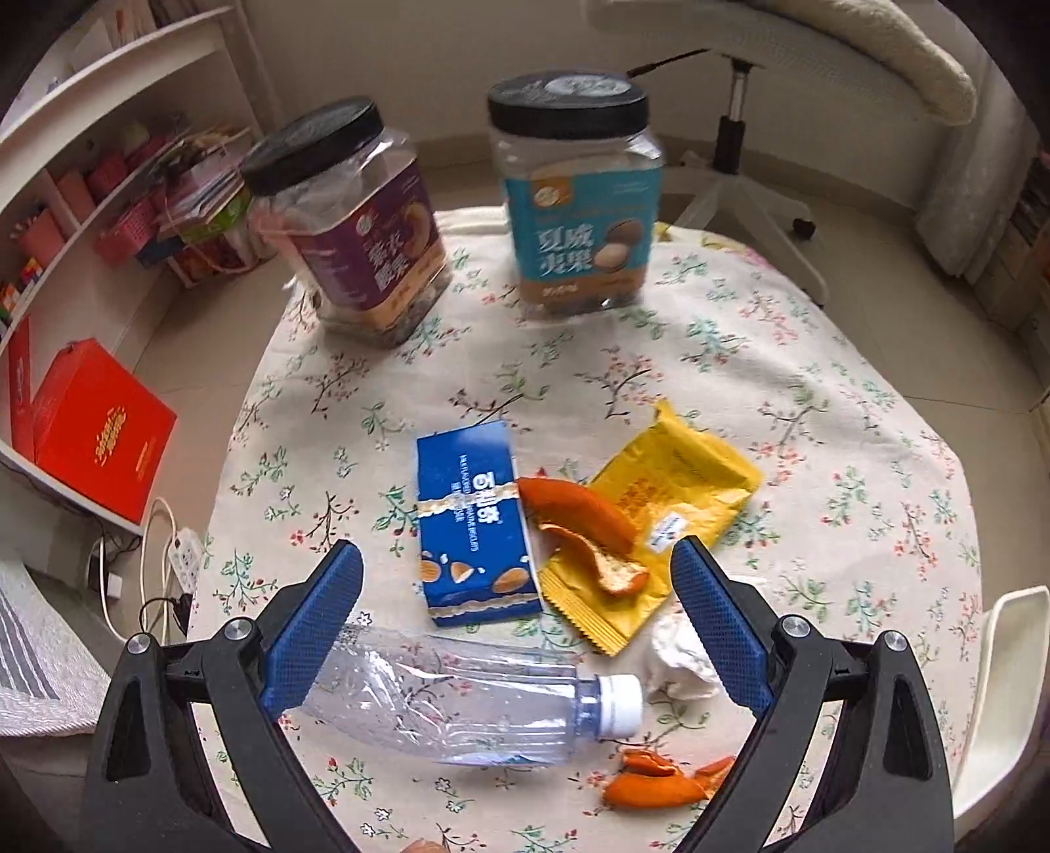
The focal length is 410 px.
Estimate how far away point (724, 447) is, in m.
0.204
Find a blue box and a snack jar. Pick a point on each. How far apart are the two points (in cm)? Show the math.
Blue box: pixel (476, 569), depth ≈ 18.7 cm
Snack jar: pixel (577, 152), depth ≈ 16.8 cm
Gap in the image plane ≈ 21.5 cm
Depth gap = 18.7 − 16.8 = 1.9 cm
Distance = √(gap in the image plane² + depth gap²) = √(21.5² + 1.9²) = 21.6 cm
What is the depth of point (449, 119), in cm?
83.1
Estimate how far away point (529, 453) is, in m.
0.234
